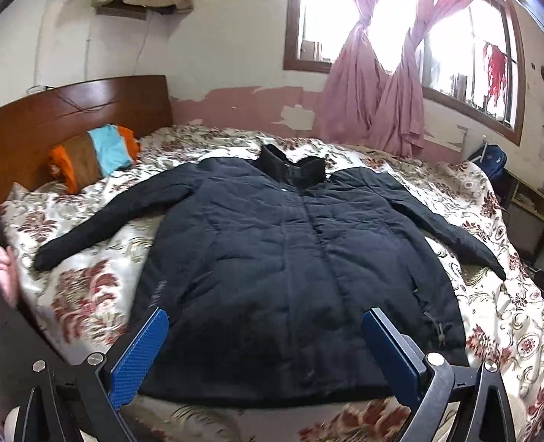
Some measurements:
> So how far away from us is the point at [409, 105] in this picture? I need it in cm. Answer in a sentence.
The point at [409, 105] sits about 107.7 centimetres away.
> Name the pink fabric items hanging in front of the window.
They are a pair of curtains.
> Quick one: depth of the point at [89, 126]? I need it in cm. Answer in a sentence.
It's 86.6 centimetres away.
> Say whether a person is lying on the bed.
No, nobody is.
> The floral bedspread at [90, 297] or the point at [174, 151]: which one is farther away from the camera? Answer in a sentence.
My answer is the point at [174, 151].
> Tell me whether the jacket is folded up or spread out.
Spread out flat
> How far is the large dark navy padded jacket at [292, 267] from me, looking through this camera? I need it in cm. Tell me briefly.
31.2 centimetres.
